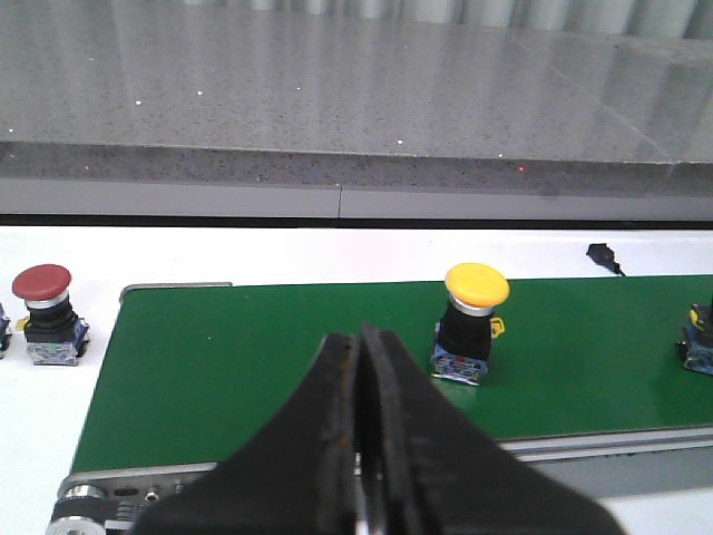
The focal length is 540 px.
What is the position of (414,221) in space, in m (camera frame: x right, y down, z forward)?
(0.068, -0.026, 0.647)

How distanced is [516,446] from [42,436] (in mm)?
315

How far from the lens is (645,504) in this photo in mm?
374

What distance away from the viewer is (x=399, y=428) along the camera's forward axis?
0.078 metres

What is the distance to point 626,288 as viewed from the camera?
460 mm

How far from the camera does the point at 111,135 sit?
55.5 centimetres

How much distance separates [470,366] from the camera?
357mm

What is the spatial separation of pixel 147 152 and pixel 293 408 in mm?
518

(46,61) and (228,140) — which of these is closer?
(228,140)

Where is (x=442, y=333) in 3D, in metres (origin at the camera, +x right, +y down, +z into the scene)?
(0.056, 0.060, 0.357)

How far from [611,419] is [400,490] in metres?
0.327

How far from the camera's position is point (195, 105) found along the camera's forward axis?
63.9 centimetres

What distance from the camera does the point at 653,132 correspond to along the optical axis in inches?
27.11

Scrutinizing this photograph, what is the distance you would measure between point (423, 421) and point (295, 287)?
353mm

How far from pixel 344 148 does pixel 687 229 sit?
0.459 meters

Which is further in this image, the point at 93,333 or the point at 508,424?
the point at 93,333

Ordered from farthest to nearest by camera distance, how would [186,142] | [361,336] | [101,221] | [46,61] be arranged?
[46,61] > [101,221] > [186,142] > [361,336]

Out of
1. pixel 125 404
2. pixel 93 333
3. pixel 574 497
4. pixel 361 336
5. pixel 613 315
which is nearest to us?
pixel 574 497

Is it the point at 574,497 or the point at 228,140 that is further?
the point at 228,140

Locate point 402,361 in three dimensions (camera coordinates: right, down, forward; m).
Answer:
(0.009, 0.022, 0.103)

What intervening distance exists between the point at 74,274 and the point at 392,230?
0.332m

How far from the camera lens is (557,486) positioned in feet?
0.207

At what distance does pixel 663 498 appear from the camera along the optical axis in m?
0.378
